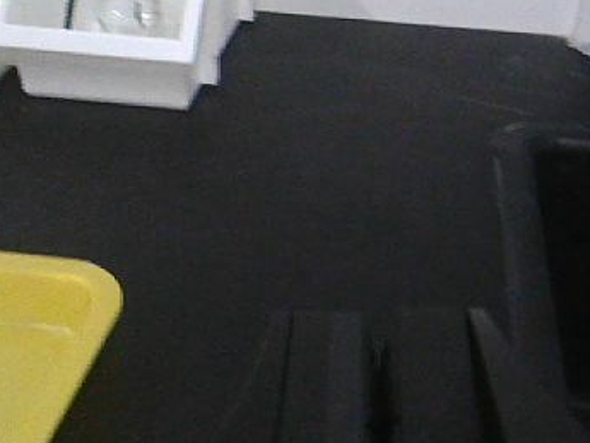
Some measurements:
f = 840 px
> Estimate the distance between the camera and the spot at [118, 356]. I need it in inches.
About 18.2 inches
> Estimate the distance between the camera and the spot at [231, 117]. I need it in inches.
About 26.3 inches
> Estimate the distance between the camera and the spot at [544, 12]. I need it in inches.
About 31.2 inches
